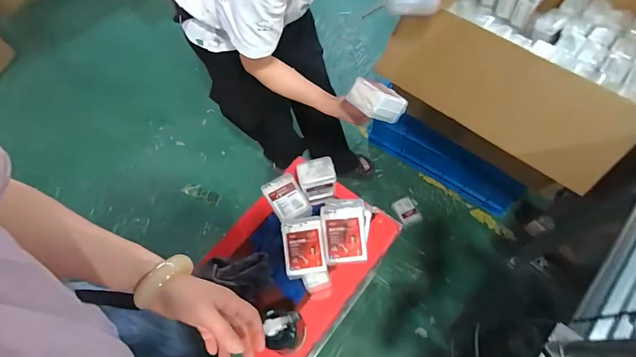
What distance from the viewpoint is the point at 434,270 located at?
1266 mm

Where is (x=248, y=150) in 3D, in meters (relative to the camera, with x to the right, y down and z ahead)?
(-0.289, -0.118, 1.513)

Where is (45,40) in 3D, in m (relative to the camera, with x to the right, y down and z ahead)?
(-1.486, -0.754, 1.973)

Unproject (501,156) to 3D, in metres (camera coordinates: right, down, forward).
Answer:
(0.521, -0.062, 1.030)

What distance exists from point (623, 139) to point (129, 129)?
174.8 cm

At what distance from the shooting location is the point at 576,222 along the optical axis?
1160 mm

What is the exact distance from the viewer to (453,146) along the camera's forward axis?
50.47 inches

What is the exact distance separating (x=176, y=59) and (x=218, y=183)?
0.666 m

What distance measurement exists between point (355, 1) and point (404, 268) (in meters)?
1.288

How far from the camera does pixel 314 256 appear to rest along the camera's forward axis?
2.134ft

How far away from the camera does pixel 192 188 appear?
4.789 ft

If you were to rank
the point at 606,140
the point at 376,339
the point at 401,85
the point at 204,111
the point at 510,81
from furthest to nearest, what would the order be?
1. the point at 204,111
2. the point at 376,339
3. the point at 401,85
4. the point at 510,81
5. the point at 606,140

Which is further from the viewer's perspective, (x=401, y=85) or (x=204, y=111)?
(x=204, y=111)

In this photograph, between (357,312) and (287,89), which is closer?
(287,89)

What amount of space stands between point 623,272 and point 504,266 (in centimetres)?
59.1

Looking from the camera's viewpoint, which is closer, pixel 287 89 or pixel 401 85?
pixel 287 89

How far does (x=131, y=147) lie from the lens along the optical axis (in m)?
1.597

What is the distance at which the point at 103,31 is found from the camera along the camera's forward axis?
194.5cm

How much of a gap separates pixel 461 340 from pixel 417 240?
345 millimetres

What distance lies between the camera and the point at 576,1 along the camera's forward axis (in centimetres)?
101.6

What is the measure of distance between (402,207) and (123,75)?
1.500 metres

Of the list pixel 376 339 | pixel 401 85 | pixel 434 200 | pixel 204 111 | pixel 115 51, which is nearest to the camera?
pixel 401 85

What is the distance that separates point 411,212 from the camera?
4.318 ft
